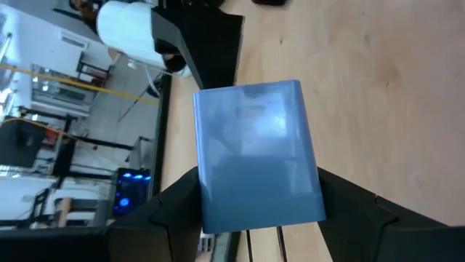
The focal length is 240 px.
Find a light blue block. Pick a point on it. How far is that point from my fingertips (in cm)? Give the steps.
Where the fingertips would meet: pixel (256, 174), depth ≈ 11.0 cm
Light blue block: pixel (259, 177), depth ≈ 8.6 cm
Ahead = object depth - fingertip depth = 8.6 - 11.0 = -2.4 cm
Right of the fingertips ≈ -0.1 cm
Down from the fingertips ≈ -0.3 cm
Straight-line distance = sqrt(ahead^2 + right^2 + down^2) = sqrt((-2.4)^2 + (-0.1)^2 + (-0.3)^2) = 2.4 cm
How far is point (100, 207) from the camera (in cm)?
218.1
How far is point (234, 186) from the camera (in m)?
0.086
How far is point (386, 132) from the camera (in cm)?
17.8
